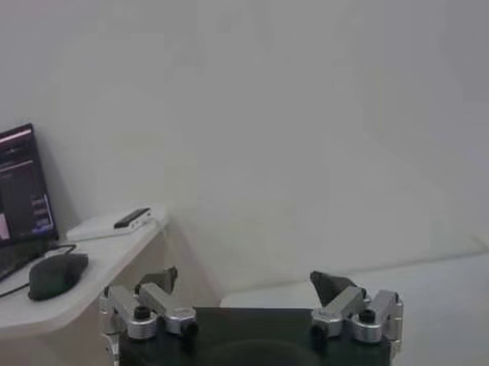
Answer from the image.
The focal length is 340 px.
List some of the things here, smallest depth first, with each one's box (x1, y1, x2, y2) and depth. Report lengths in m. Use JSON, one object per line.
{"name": "black computer mouse", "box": [28, 254, 88, 301], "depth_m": 0.446}
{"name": "small black device", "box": [113, 207, 151, 229], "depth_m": 0.624}
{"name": "white box", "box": [66, 208, 156, 243], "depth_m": 0.656}

